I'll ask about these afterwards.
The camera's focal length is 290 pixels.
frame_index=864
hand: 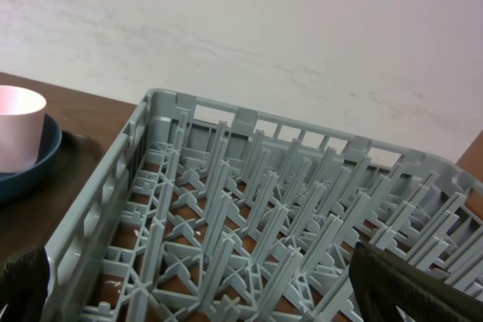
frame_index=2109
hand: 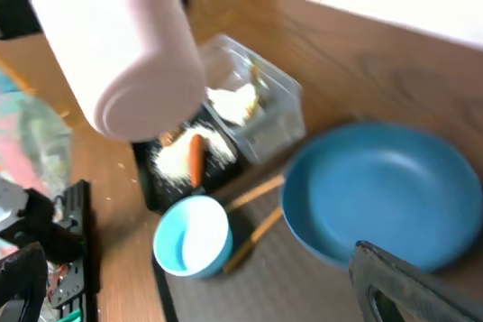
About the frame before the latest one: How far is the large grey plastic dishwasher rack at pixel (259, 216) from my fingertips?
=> About 256 millimetres.
